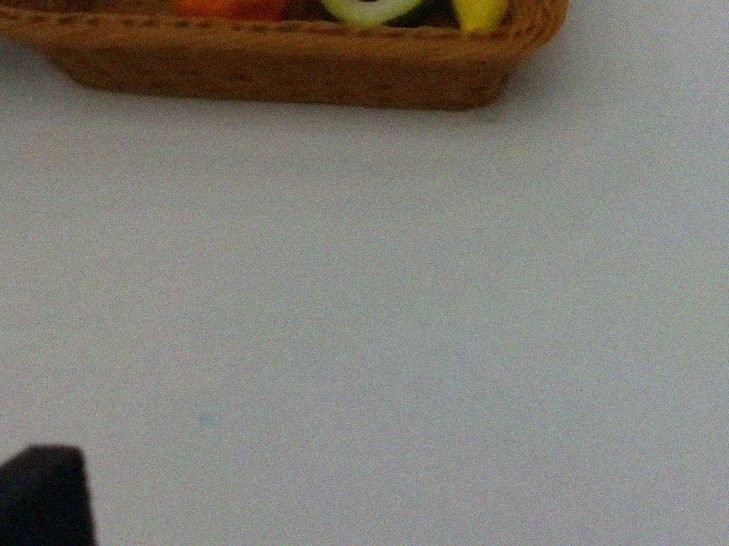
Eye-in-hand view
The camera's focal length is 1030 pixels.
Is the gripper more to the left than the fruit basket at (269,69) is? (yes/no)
no
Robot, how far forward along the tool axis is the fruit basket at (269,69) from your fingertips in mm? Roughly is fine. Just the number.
413
